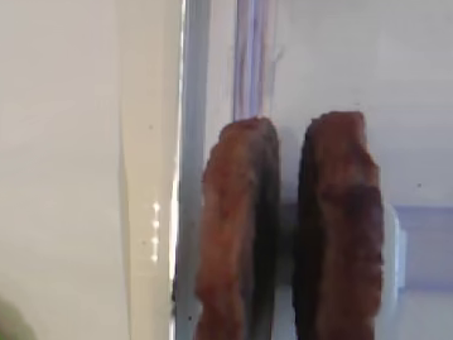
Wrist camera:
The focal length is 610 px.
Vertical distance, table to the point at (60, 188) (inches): 0
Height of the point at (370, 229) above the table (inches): 4
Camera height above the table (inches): 10
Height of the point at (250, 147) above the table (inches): 3
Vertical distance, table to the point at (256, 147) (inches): 3
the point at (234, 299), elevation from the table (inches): 4
